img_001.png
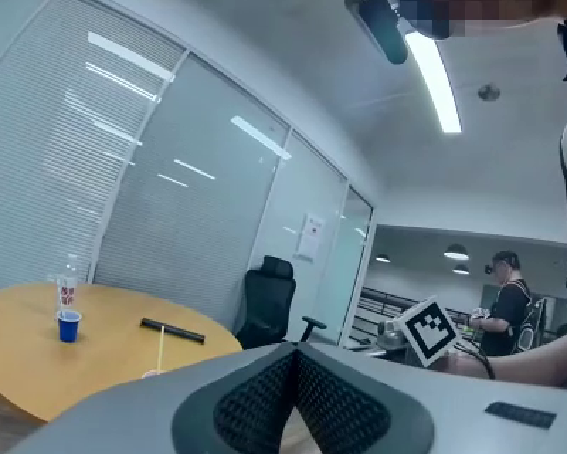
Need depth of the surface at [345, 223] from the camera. Around 281 centimetres.
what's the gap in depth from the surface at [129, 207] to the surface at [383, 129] 155 centimetres farther.
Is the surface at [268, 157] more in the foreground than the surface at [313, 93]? Yes
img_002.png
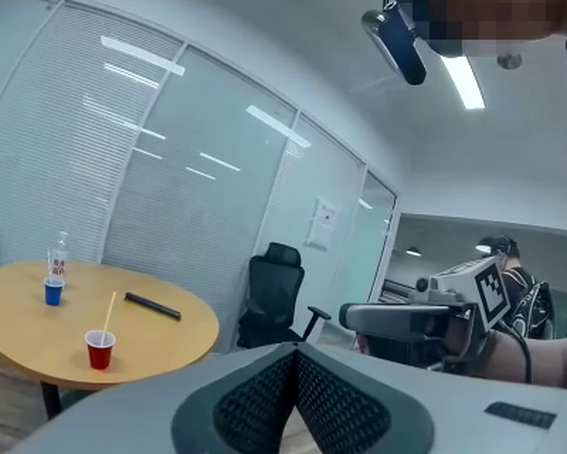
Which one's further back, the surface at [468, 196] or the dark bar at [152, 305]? It's the surface at [468, 196].
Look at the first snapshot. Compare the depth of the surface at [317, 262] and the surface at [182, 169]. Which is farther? The surface at [317, 262] is further away.
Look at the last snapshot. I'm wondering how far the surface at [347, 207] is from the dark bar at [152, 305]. Best guess: 214 centimetres.
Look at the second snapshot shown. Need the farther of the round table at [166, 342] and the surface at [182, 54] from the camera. The surface at [182, 54], I'd say.
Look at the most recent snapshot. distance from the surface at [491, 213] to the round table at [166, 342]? I get 338 centimetres.
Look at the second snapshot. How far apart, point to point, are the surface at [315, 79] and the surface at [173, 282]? They're about 232 centimetres apart.
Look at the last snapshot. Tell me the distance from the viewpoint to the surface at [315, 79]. Roughly 197 centimetres from the viewpoint.
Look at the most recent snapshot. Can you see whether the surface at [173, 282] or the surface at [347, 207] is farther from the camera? My answer is the surface at [347, 207].
